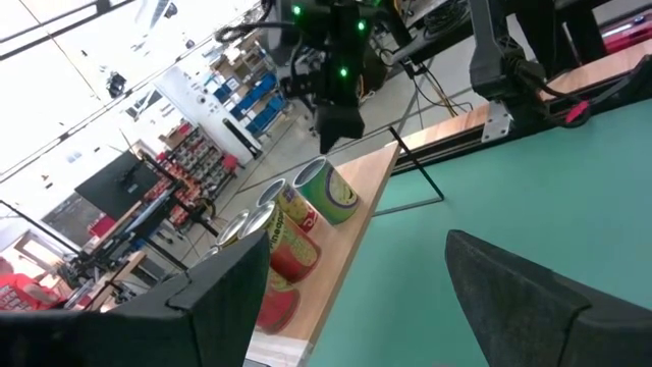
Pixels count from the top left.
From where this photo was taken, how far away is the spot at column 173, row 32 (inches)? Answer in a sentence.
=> From the lens, the spot at column 173, row 32 is about 189.0 in away.
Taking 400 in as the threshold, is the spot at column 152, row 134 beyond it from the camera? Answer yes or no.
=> No.
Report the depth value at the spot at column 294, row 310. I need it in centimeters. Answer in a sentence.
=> From the lens, the spot at column 294, row 310 is about 40.0 cm away.
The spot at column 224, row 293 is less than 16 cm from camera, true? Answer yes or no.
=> Yes.
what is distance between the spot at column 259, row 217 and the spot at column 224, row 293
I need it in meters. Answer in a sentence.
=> In the real scene, the spot at column 259, row 217 and the spot at column 224, row 293 are separated by 0.378 m, point to point.
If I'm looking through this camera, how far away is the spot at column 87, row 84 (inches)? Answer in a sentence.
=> Along the camera's viewing axis, the spot at column 87, row 84 is 169.2 in out.
